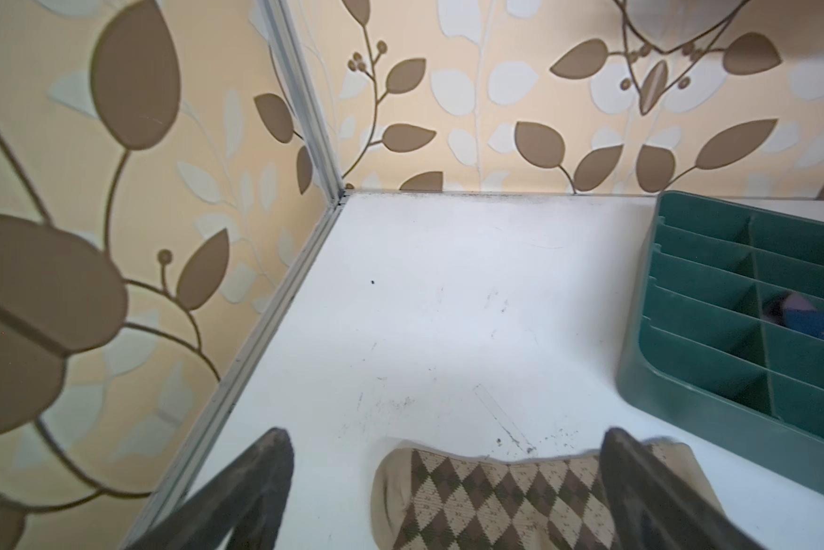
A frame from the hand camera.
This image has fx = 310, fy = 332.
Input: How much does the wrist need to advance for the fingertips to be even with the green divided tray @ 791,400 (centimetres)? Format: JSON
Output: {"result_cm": 15.0}
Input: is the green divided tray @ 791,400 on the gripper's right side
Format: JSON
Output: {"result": true}
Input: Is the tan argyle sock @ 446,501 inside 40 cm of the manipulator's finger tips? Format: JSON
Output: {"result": true}
